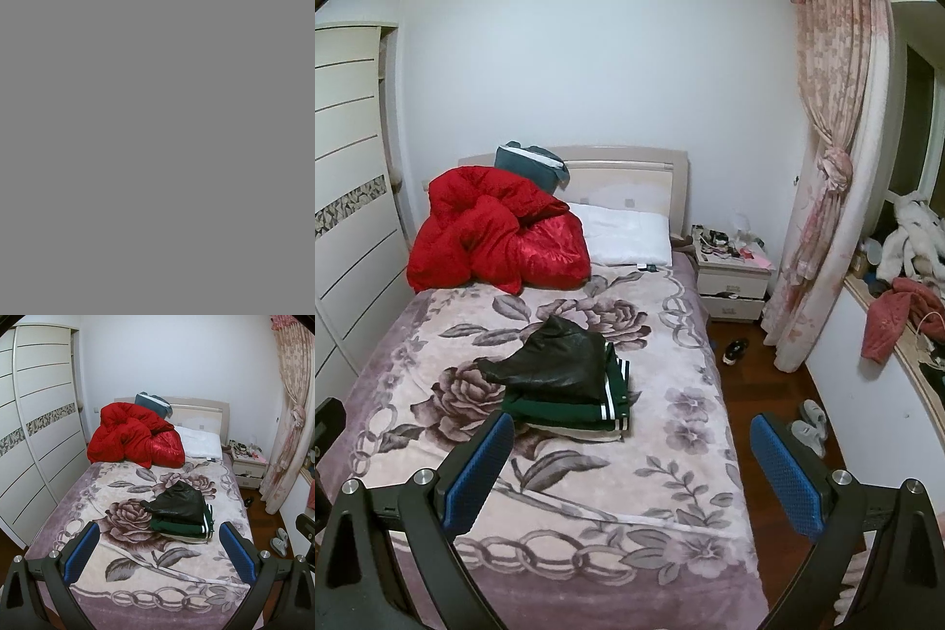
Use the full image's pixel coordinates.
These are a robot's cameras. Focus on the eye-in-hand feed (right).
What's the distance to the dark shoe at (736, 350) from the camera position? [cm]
206.2
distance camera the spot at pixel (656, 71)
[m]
1.403
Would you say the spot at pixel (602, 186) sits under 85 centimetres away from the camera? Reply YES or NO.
NO.
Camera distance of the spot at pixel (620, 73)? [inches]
56.0
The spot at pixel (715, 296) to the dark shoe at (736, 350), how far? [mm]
420
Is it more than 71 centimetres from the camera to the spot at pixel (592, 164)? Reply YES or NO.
YES.
